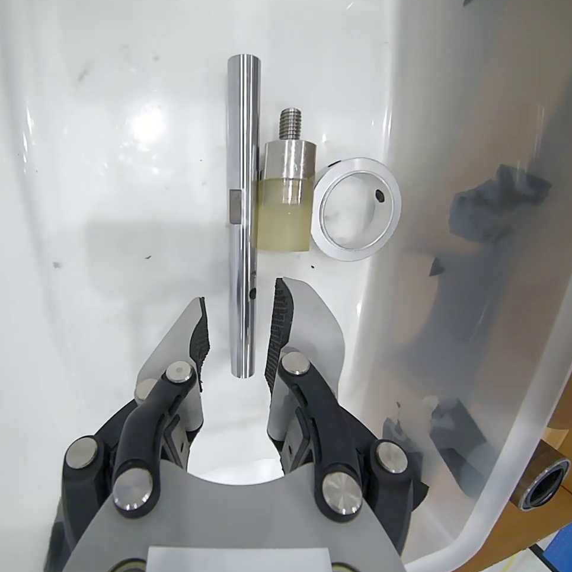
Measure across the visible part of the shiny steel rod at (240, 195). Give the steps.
Real size ~ 15.8 cm
Opposite edges: (237, 376), (244, 54)
Apparent size = sqrt((244 - 237)**2 + (376 - 54)**2) = 322 px
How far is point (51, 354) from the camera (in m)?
0.150
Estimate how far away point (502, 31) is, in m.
0.094
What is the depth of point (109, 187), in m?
0.130
